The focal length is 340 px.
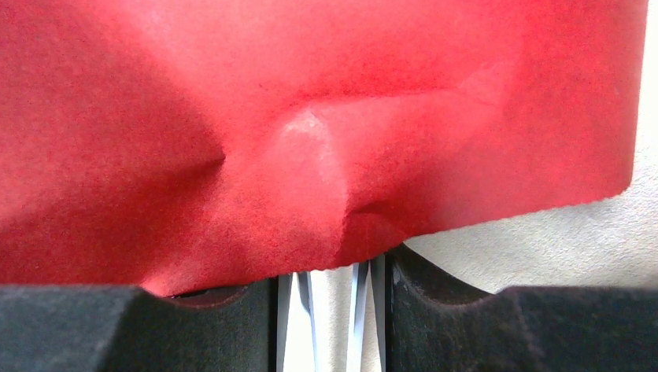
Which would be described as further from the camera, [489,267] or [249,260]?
[489,267]

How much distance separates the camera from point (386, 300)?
0.323ft

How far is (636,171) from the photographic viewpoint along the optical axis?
0.103 m

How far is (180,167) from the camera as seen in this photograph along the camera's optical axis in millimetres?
81

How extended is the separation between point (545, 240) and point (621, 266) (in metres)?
0.023

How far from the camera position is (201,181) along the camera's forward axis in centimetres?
8.3

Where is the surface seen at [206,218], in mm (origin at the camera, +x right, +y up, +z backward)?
(-30, -8, -85)

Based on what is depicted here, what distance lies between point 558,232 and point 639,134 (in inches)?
1.52

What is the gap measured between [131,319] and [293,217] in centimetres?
5.2

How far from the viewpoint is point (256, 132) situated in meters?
0.082

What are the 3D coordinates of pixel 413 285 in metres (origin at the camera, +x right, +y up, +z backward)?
(0.019, -0.023, -0.077)

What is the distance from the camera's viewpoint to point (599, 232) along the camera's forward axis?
11.1 centimetres

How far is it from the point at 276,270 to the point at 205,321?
40 millimetres

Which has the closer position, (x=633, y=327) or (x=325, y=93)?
(x=633, y=327)

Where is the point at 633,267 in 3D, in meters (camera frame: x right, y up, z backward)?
(0.101, -0.027, -0.108)

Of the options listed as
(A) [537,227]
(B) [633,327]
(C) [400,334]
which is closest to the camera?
(B) [633,327]

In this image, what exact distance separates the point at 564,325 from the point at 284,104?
0.223 feet

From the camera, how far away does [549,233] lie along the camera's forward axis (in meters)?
0.118

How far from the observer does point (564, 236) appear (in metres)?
0.116

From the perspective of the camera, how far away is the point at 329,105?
0.267 ft

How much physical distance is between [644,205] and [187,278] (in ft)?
0.454

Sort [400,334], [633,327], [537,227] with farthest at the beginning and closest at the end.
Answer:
[537,227]
[400,334]
[633,327]
